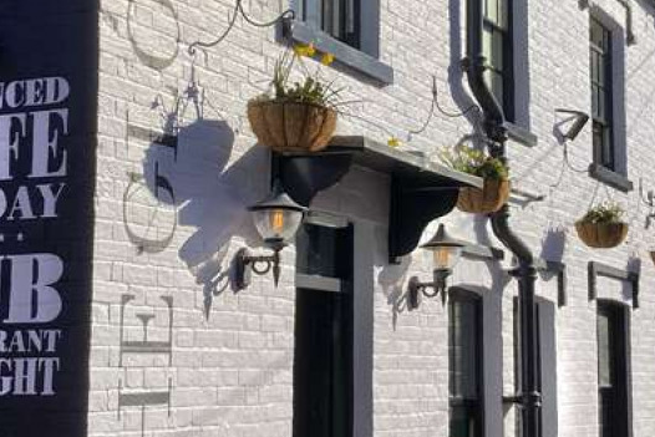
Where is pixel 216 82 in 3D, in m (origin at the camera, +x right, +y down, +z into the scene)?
(-0.58, -0.71, 5.96)

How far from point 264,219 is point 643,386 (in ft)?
25.0

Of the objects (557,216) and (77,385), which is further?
(557,216)

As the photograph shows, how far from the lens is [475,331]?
359 inches

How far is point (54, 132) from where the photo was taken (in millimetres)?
5247

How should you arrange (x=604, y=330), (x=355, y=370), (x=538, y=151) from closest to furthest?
(x=355, y=370) → (x=538, y=151) → (x=604, y=330)

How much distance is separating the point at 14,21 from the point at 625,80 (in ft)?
28.3

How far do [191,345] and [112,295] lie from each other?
2.03 ft

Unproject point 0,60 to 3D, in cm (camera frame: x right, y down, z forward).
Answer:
(-154, -75, 542)

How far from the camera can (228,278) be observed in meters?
5.94

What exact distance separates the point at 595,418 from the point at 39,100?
7.32 m

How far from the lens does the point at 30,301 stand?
513 centimetres

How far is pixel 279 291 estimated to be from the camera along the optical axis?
6.34 metres

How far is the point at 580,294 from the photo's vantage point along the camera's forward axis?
35.7 feet

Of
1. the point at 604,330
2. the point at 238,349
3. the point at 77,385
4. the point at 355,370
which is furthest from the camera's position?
the point at 604,330

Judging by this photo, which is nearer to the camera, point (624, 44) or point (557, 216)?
point (557, 216)

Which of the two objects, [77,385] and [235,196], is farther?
[235,196]

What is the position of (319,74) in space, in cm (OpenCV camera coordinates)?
(-5, -89, 690)

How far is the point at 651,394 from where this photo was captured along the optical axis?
1249 centimetres

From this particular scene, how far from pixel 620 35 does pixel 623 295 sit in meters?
3.01

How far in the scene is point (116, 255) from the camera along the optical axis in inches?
205

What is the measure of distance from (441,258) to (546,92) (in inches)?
128

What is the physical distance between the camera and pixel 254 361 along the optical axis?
607cm
